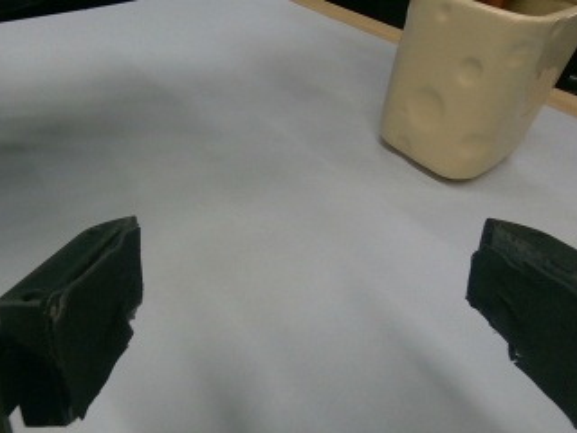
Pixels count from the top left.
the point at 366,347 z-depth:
18.7 cm
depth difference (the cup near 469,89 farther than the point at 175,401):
6.8 cm
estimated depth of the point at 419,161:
28.2 cm
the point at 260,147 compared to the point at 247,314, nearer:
The point at 247,314
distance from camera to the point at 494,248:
8.6 cm
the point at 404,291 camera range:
21.1 cm
